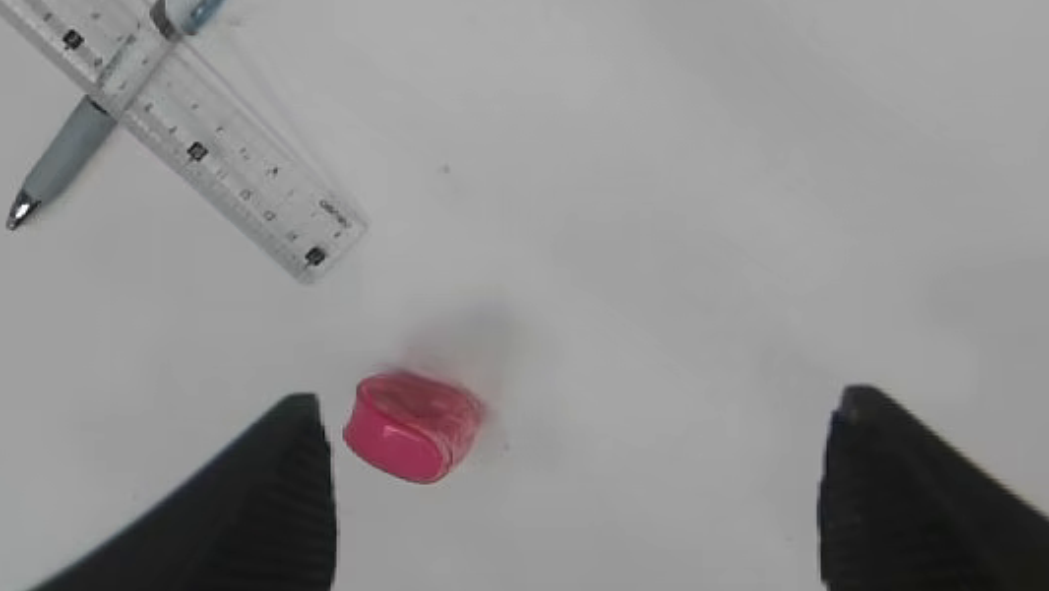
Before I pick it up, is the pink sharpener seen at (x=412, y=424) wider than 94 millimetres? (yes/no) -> No.
